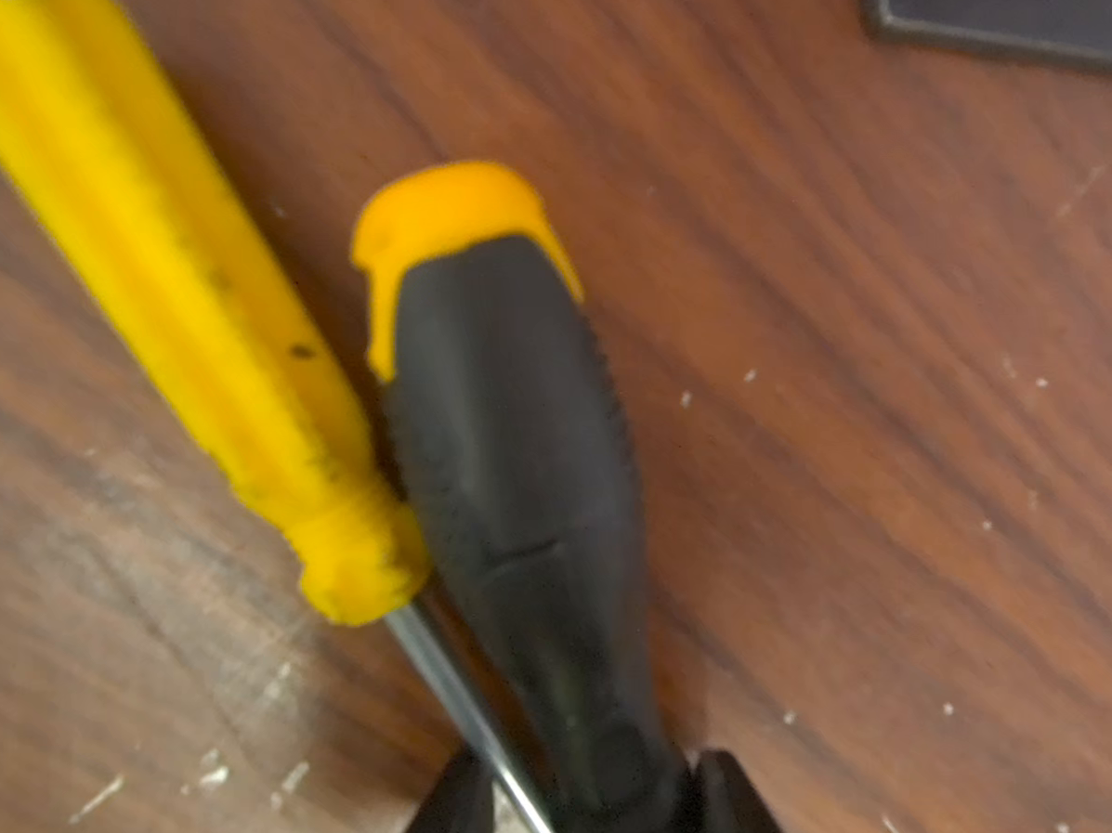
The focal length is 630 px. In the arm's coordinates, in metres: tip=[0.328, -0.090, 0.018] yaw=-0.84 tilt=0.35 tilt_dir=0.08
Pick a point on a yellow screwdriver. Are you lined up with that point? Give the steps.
Yellow screwdriver: at (53, 74)
Where the gripper would land: (585, 759)
Error right in the image ≈ -0.053 m
Error up in the image ≈ 0.085 m
Image right, in the arm's axes = (cos(yaw), sin(yaw)) = (cos(-0.84), sin(-0.84)) = (0.667, -0.745)
Image up, in the arm's axes = (-sin(yaw), cos(yaw)) = (0.745, 0.667)
Move = error right · image right + error up · image up = -0.053 · (0.667, -0.745) + 0.085 · (0.745, 0.667) = (0.028, 0.096) m
Target = tip + move = (0.328, -0.090) + (0.028, 0.096) = (0.356, 0.006) m
Length of the move = √(0.028² + 0.096²) = 0.100 m
Lined up (within 0.02 m)? 0.100 ≥ 0.02, so no
